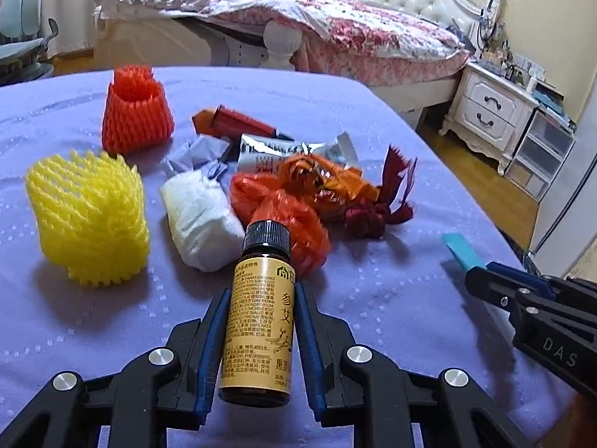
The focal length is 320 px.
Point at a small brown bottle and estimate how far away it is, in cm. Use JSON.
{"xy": [258, 333], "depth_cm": 9.5}
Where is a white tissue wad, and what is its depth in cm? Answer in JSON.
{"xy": [206, 230], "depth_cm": 16.0}
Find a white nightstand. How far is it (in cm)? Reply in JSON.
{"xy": [489, 112], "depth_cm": 154.3}
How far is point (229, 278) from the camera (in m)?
0.177
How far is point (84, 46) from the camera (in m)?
2.246
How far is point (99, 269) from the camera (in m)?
0.147
